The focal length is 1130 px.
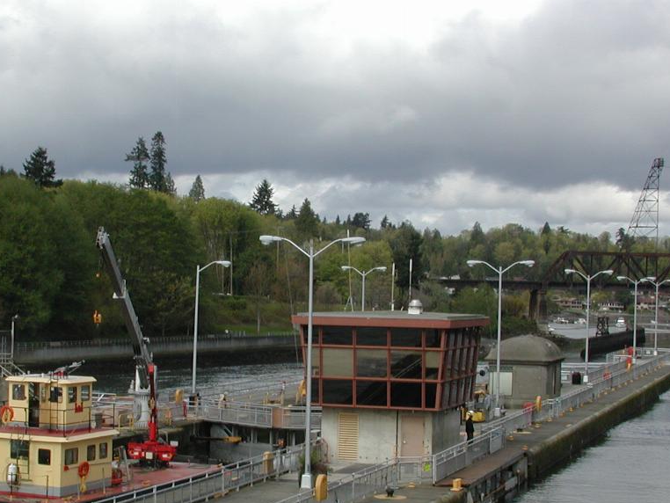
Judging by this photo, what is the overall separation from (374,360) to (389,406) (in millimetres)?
1875

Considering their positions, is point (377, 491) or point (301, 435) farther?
point (301, 435)

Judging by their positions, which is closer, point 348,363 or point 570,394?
point 348,363

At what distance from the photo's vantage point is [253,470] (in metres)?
39.5

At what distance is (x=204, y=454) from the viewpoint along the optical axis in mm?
54471

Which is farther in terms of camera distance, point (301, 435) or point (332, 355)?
point (301, 435)

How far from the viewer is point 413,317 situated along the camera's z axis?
42.9 m

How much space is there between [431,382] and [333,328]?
419 centimetres

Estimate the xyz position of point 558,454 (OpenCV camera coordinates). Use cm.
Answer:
(1077, 977, 5440)

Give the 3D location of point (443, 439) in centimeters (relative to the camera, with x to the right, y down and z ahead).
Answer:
(426, 738, 4420)

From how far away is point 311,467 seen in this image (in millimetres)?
40774

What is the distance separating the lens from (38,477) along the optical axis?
38.3 metres

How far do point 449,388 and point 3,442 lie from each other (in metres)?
16.8

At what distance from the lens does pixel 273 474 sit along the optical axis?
1577 inches

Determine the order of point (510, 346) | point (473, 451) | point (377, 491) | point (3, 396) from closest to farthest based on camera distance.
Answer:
1. point (377, 491)
2. point (473, 451)
3. point (3, 396)
4. point (510, 346)

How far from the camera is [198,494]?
1389 inches

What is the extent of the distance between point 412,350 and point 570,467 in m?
16.4

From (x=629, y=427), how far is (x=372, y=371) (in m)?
34.6

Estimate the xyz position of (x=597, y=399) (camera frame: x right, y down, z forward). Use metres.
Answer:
(17.69, 10.02, 76.50)

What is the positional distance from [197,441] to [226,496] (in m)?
18.7

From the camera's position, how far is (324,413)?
144 ft

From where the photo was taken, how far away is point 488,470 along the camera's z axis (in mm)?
42625

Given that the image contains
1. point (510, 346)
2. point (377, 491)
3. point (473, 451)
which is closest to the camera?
point (377, 491)
